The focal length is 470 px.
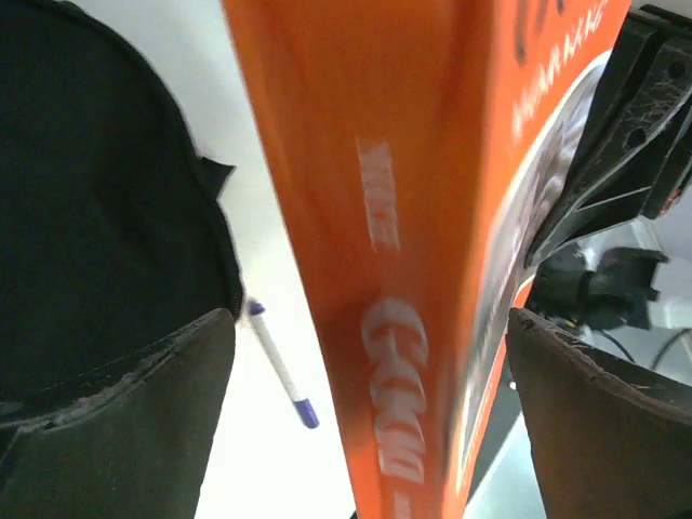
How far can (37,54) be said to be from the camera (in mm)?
241

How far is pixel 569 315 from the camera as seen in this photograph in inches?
21.28

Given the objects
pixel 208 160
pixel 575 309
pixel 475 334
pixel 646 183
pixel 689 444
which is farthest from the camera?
pixel 575 309

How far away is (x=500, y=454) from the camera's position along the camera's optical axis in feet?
1.798

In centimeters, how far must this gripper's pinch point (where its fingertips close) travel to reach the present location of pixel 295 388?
28.8

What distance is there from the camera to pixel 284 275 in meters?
0.418

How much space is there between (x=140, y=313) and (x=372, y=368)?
18.6 centimetres

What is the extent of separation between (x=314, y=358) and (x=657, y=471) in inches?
14.79

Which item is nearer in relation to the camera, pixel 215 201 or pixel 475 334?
pixel 475 334

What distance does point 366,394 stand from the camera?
12.4 cm

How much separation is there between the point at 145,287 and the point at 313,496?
0.271m

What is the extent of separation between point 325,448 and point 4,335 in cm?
27.5

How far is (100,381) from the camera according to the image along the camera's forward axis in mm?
91

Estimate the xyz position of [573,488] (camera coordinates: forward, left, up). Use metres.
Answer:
(0.095, -0.048, -0.049)

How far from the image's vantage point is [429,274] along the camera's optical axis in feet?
0.322

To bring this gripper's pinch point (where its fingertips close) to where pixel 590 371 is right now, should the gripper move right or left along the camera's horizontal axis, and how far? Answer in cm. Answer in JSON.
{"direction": "right", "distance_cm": 4.1}

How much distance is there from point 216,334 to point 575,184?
0.641 ft

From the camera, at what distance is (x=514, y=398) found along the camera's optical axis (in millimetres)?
567

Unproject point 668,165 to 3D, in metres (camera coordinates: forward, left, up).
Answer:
(0.236, -0.172, 0.050)

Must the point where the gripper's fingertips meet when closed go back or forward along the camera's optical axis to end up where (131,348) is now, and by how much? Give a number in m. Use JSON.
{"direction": "forward", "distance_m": 0.113}

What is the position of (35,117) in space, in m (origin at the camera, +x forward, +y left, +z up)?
(0.242, 0.156, 0.071)

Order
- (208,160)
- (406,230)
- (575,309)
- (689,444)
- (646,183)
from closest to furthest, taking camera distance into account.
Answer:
(689,444), (406,230), (646,183), (208,160), (575,309)

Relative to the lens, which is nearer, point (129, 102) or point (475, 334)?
point (475, 334)

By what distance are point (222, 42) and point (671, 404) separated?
41.4cm

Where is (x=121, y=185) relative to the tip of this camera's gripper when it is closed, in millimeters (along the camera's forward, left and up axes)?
(105, 127, 58)

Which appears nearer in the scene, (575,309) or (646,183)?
(646,183)

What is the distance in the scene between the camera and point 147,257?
0.850ft
